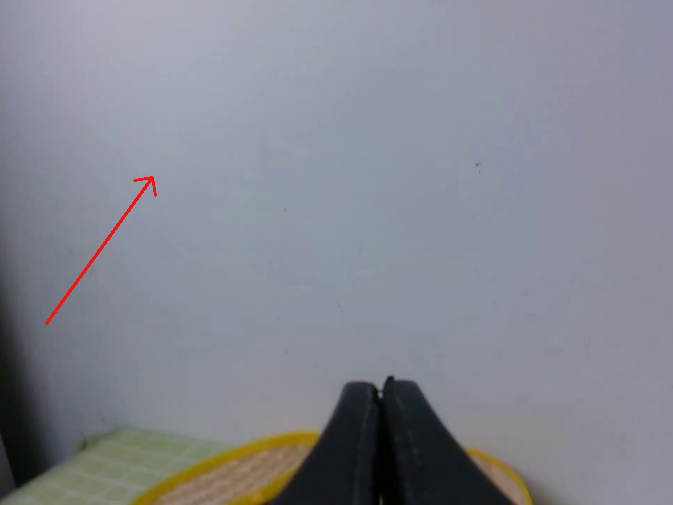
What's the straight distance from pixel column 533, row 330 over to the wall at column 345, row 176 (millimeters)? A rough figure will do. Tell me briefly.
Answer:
Around 273 millimeters.
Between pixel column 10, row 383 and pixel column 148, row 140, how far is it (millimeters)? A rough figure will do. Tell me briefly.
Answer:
Straight line: 726 millimeters.
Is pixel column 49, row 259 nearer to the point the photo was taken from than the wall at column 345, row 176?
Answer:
No
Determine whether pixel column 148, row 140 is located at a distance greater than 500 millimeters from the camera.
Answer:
Yes
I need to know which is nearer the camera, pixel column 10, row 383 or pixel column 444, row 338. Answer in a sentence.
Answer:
Pixel column 444, row 338 is closest.
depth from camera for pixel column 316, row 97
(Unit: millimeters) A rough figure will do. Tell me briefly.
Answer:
Looks like 738 millimeters.
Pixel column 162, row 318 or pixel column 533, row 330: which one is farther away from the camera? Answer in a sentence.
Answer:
That's pixel column 162, row 318.
